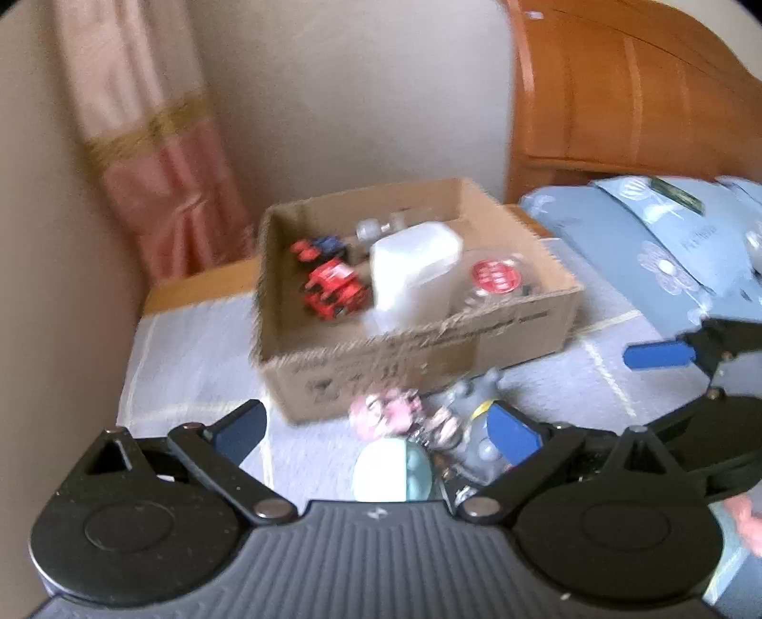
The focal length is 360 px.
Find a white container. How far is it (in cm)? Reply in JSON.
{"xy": [411, 263], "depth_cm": 25.2}
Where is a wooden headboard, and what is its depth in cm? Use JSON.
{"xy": [625, 86], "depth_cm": 59.9}
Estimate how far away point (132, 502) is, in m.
0.05
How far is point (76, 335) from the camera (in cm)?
42.2
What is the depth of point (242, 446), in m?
0.11
